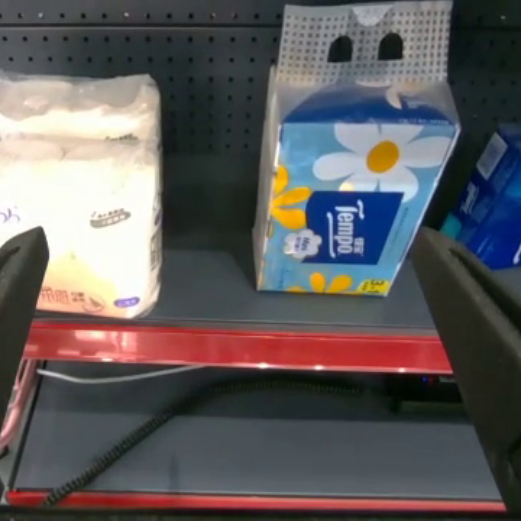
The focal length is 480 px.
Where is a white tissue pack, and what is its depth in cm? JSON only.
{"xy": [68, 181], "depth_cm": 38.3}
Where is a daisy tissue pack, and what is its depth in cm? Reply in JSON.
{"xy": [361, 125], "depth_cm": 35.2}
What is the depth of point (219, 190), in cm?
60.5
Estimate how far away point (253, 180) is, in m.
0.62
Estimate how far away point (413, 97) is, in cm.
36.3
